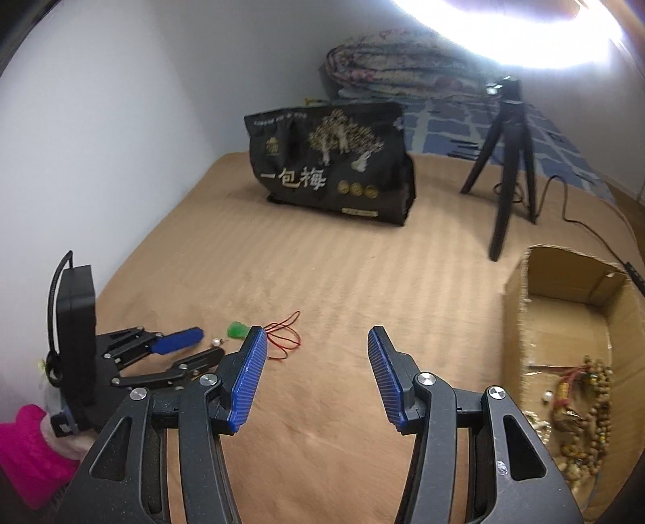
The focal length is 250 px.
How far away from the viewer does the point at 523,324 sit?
0.118 meters

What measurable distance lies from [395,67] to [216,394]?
3.488 ft

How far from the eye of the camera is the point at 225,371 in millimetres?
81

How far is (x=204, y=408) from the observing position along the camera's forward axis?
0.060 m

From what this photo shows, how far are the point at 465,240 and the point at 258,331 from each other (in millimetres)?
256

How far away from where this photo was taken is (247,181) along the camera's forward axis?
1.540 ft

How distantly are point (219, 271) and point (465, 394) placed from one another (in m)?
0.306

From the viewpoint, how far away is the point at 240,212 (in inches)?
15.51

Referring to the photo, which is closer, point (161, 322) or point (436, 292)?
point (436, 292)

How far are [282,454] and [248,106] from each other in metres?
0.773

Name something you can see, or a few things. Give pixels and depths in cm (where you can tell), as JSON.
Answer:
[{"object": "pendant", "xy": [238, 329], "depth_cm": 24.4}, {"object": "pearl", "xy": [217, 342]}]

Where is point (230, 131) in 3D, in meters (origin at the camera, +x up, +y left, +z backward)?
(0.369, 0.234, -0.570)

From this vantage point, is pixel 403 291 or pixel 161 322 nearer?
pixel 403 291

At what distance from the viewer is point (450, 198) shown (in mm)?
308

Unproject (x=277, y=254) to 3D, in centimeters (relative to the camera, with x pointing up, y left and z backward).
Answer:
(1.7, 4.9, -30.7)

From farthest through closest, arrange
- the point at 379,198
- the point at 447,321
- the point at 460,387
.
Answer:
the point at 379,198 → the point at 447,321 → the point at 460,387

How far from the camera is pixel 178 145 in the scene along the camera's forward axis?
1.491 feet

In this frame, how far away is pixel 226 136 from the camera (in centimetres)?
56.5
